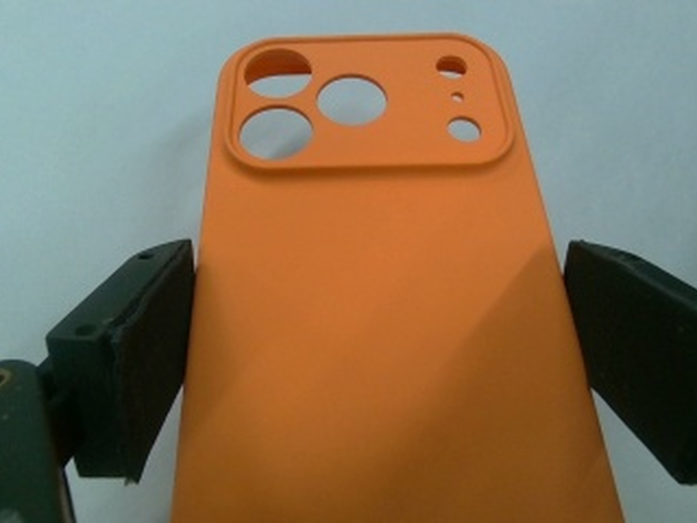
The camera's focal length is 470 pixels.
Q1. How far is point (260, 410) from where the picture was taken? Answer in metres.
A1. 0.076

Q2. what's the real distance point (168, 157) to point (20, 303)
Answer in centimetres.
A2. 6.2

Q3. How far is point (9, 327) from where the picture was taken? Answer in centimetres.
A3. 12.2

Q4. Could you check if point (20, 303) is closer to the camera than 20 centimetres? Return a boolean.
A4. true

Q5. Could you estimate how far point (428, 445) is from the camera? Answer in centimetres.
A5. 7.5

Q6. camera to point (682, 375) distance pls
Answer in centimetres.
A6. 6.5

